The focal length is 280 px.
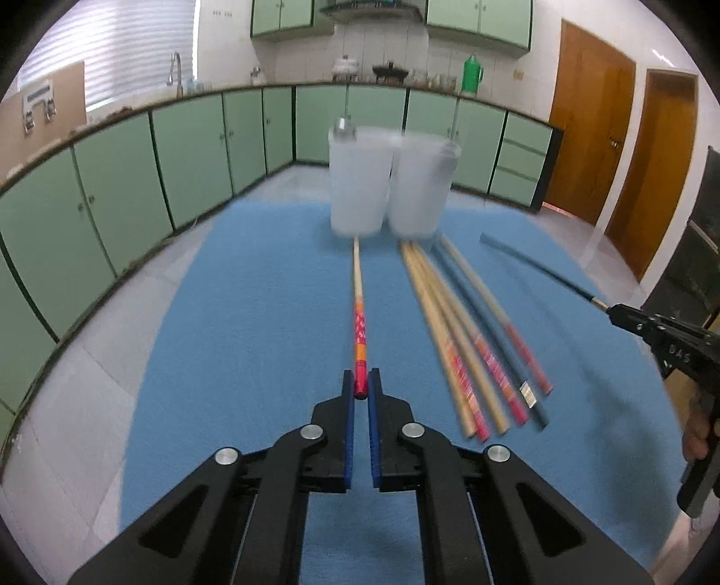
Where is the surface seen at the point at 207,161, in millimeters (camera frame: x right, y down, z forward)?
(-876, -833, 1255)

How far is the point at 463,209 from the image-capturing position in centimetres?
43.9

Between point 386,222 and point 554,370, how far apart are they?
27.8 cm

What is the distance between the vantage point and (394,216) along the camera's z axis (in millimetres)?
333

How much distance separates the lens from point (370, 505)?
13.2 cm

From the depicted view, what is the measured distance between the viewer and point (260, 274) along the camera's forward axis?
276 mm

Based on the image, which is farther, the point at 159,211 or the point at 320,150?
the point at 320,150

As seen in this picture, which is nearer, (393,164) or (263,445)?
(263,445)

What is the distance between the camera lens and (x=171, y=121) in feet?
2.945

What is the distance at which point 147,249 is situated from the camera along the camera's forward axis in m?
1.092

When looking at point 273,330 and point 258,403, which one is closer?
point 258,403

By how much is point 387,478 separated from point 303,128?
251.7 centimetres

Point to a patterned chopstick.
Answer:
[359, 311]

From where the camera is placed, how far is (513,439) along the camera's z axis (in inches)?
6.35

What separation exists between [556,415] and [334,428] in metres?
0.202

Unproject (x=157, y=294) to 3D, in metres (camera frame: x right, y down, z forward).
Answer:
(-0.876, -0.050, 0.959)

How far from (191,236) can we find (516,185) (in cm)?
226.3

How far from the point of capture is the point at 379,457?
0.225 ft
